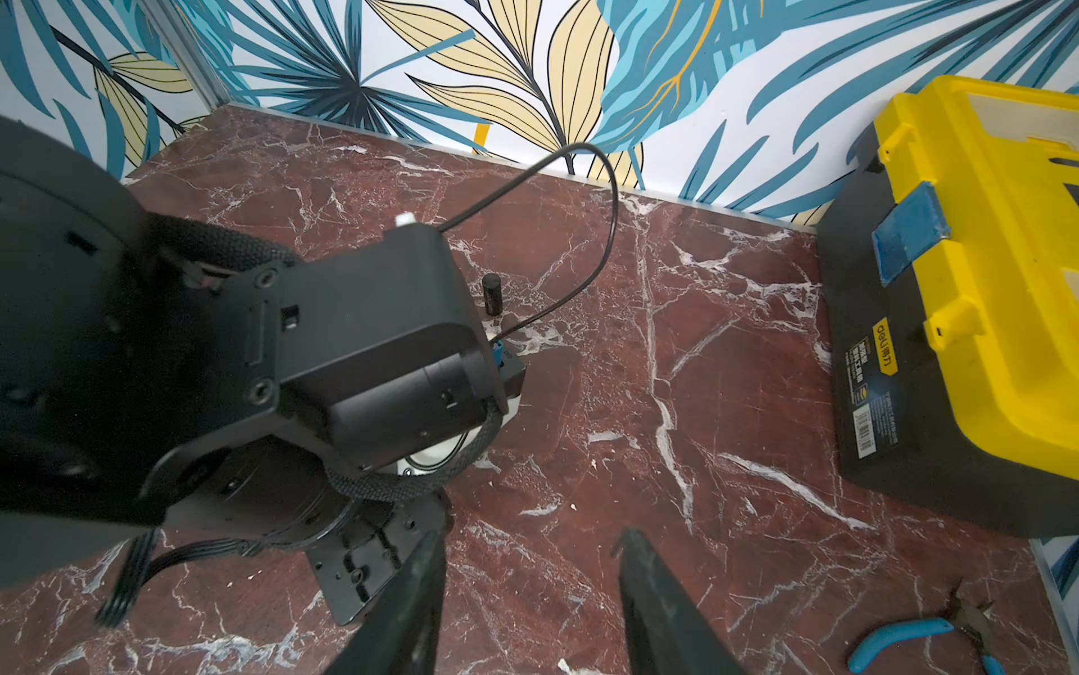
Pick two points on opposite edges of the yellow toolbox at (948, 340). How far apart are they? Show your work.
Physical size ≈ 36.3 cm
Endpoints: (948, 76), (948, 513)
Size in pixels = 513 - 76 = 437 px
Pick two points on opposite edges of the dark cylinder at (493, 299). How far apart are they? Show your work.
Physical size ≈ 4.7 cm
Endpoints: (489, 273), (496, 315)
Size in pixels = √((496 - 489)² + (315 - 273)²) = 43 px
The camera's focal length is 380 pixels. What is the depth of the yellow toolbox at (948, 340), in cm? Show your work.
Distance from the camera = focal length · physical size / size in pixels = 380 · 36.3 / 437 = 31.6 cm
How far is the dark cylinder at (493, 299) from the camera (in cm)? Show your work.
Distance from the camera = focal length · physical size / size in pixels = 380 · 4.7 / 43 = 41.5 cm
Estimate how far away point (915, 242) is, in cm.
30.5
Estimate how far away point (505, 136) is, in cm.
58.7
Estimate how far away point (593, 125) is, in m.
0.532
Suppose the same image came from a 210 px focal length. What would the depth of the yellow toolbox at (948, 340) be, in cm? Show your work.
Distance from the camera = focal length · physical size / size in pixels = 210 · 36.3 / 437 = 17.4 cm
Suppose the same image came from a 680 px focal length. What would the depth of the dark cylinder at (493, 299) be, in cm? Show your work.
Distance from the camera = focal length · physical size / size in pixels = 680 · 4.7 / 43 = 74.3 cm
